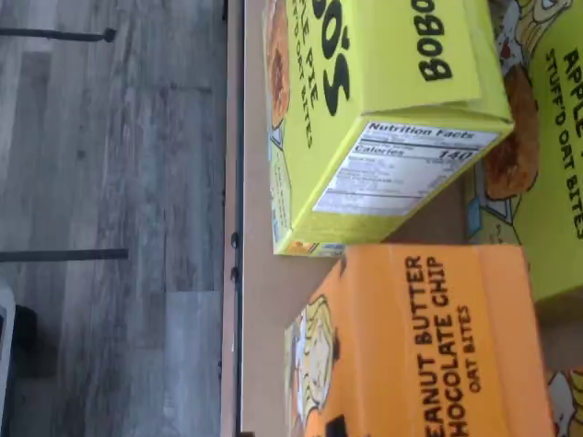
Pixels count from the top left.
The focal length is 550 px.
**Question:** Of the spot at pixel column 293, row 303 and the spot at pixel column 64, row 288, which is a longer way from the camera?
**Answer:** the spot at pixel column 64, row 288

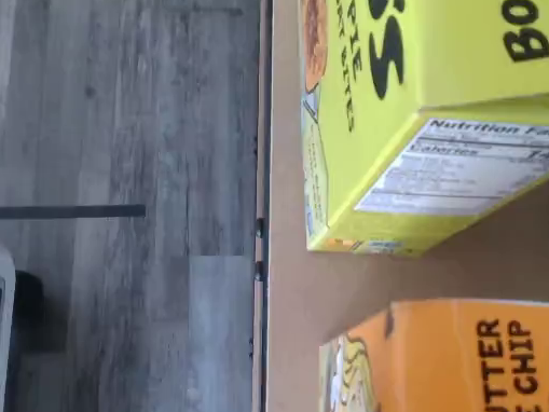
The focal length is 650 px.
**Question:** Of the spot at pixel column 175, row 146 and the spot at pixel column 319, row 59, which is a longer way from the camera?
**Answer:** the spot at pixel column 175, row 146

